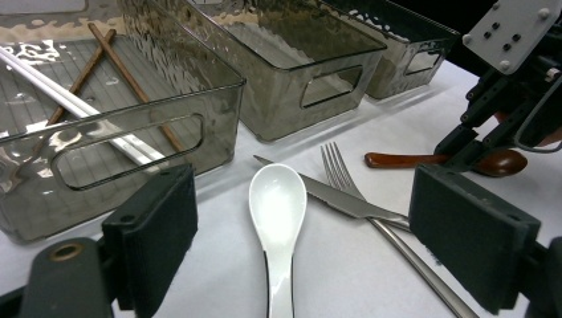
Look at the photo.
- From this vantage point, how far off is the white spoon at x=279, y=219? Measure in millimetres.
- Approx. 208 mm.
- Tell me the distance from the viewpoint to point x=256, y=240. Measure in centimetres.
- Approx. 19.5 cm.
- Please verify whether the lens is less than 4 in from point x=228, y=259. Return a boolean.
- False
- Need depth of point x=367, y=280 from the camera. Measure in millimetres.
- Approx. 190 mm.
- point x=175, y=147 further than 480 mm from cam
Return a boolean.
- False
